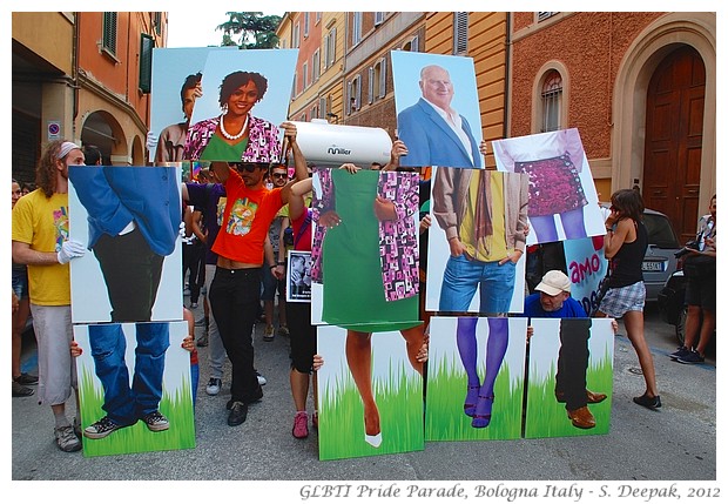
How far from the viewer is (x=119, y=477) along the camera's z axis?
332 cm

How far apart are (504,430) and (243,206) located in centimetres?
236

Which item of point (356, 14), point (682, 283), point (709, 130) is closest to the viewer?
point (682, 283)

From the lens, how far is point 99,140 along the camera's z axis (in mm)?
19344

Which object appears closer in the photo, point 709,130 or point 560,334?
point 560,334

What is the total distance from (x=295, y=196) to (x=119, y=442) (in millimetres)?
1851

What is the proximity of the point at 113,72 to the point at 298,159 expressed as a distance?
13.2 meters

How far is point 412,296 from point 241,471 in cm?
147

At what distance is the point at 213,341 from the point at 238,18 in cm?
3473

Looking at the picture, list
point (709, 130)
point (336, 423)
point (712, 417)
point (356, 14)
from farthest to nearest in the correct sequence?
point (356, 14)
point (709, 130)
point (712, 417)
point (336, 423)

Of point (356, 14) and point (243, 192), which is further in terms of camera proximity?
point (356, 14)

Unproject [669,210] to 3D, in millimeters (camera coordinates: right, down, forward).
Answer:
(5836, -784, 11242)

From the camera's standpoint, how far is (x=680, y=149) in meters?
11.1

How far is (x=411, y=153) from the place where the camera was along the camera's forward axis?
14.0 feet

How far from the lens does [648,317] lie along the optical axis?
8.94m

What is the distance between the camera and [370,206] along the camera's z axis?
145 inches

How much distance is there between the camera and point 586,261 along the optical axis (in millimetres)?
5285

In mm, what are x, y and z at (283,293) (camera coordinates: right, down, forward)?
(-966, 493, 7074)

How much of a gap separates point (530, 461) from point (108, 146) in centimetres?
2004

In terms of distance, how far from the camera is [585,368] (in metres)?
4.05

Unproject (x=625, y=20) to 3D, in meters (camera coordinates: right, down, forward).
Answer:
(5.13, -4.54, 11.56)

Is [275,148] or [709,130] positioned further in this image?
[709,130]

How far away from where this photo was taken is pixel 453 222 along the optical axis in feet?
12.8
